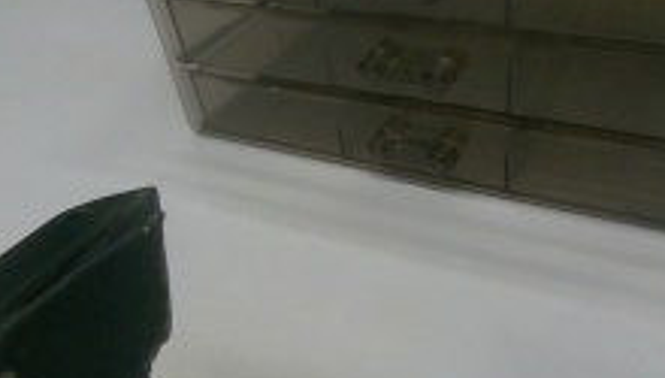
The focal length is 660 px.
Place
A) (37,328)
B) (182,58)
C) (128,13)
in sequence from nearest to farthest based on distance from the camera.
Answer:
(37,328), (182,58), (128,13)

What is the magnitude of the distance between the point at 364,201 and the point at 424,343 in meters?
0.073

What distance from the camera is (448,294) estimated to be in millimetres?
217

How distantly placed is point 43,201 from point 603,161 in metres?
0.229

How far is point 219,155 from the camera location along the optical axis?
301mm

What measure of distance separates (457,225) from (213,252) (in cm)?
9.2

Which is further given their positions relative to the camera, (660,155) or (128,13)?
(128,13)

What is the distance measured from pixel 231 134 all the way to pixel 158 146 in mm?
36

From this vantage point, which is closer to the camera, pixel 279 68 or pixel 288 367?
pixel 288 367

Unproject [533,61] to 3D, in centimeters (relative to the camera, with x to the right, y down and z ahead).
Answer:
(6.5, -4.1, 20.6)

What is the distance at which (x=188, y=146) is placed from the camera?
31.1 centimetres

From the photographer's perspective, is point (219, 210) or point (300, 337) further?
point (219, 210)

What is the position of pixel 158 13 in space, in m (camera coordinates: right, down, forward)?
(-0.070, -0.072, 0.280)

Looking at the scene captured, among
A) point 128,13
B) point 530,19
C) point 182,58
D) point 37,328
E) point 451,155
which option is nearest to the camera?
point 37,328

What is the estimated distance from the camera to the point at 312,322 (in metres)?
0.219

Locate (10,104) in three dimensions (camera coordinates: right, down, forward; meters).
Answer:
(-0.168, -0.045, 0.371)

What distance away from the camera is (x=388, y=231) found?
0.803 ft

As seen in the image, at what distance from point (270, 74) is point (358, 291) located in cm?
9.8

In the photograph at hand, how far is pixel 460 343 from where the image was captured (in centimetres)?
20.1

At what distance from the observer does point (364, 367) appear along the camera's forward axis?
201 mm

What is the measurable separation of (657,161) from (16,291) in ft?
0.641

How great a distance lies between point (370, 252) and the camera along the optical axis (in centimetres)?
23.8

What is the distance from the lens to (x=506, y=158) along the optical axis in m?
0.233
